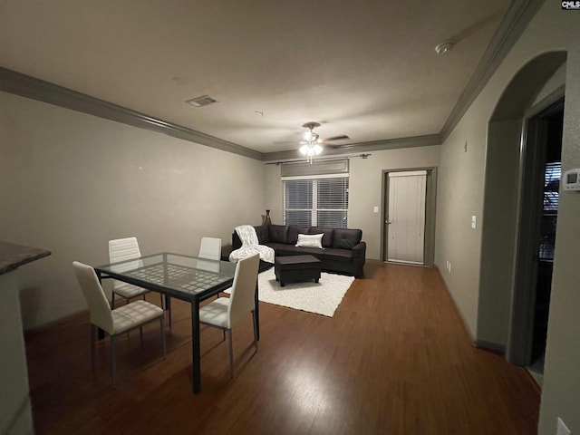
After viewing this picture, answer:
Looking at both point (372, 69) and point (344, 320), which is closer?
point (372, 69)

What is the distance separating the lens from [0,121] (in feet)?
7.38

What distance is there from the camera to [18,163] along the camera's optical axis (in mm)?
2355

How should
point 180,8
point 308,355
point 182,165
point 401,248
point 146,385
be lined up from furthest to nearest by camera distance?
point 401,248 > point 182,165 > point 308,355 > point 146,385 > point 180,8

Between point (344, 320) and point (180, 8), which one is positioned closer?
point (180, 8)

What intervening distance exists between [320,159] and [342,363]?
177 inches

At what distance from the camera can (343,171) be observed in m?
5.48

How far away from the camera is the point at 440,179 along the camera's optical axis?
452 cm

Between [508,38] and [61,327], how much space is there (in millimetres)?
4876

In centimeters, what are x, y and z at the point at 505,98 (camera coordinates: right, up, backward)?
(165, 91, -178)

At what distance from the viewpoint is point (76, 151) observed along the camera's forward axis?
2762 millimetres

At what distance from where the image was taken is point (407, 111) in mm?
3314

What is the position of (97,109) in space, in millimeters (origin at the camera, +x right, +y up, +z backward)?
(-2406, 1353, -2908)

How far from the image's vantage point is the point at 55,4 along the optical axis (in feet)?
4.87

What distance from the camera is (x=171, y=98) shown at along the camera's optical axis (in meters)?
2.86

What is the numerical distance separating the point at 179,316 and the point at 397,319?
8.66ft

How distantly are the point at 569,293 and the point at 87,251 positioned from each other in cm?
418

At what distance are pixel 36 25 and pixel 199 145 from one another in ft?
8.96

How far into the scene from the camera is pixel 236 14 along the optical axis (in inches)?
61.9

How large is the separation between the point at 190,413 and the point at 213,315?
651mm

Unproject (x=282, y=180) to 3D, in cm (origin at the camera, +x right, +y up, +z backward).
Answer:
(-20, 97, -614)

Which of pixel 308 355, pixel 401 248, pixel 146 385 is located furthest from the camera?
pixel 401 248

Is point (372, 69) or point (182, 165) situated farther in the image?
point (182, 165)
